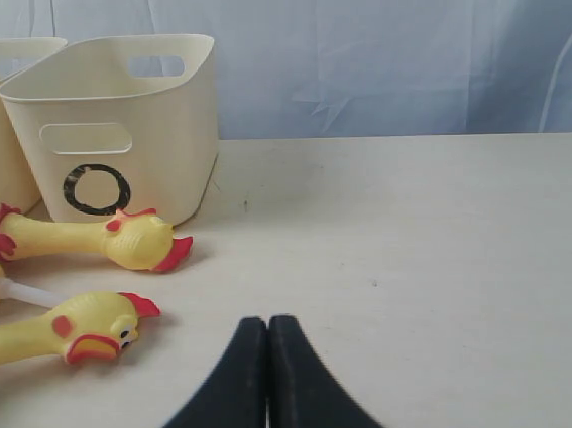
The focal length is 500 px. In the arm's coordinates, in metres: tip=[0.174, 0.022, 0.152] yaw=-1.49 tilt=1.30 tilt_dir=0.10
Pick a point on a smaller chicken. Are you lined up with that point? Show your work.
Smaller chicken: at (93, 325)
Going straight down, the gripper lands: below the image
Offset right in the image ≈ -0.124 m
Offset up in the image ≈ 0.155 m
Image right, in the arm's axes = (cos(yaw), sin(yaw)) = (cos(-1.49), sin(-1.49)) = (0.081, -0.997)
Image up, in the arm's axes = (-sin(yaw), cos(yaw)) = (0.997, 0.081)
Move = offset right × image right + offset up × image up = -0.124 × (0.081, -0.997) + 0.155 × (0.997, 0.081) = (0.144, 0.136) m
New position = tip + move = (0.174, 0.022) + (0.144, 0.136) = (0.318, 0.158) m
Distance to move = √(0.144² + 0.136²) = 0.198 m
Lined up (within 0.02 m)? 0.198 ≥ 0.02, so no
